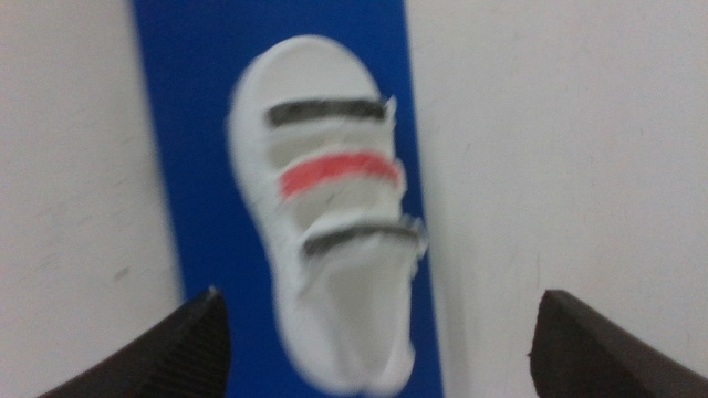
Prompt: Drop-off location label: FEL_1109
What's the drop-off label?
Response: FEL_1109

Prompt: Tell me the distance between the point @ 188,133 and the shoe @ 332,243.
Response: Around 6.6 cm.

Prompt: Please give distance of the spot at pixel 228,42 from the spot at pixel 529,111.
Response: Around 13.8 cm.

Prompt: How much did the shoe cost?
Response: The photo can't show what the shoe cost.

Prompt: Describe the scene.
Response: A white shoe with two dark straps and a red one between them lies on a blue strip. The surface on either side is pale and shows shiny reflections. Two dark gripper fingertips show at the bottom, and the image is blurry.

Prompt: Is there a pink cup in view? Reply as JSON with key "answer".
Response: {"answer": "no"}

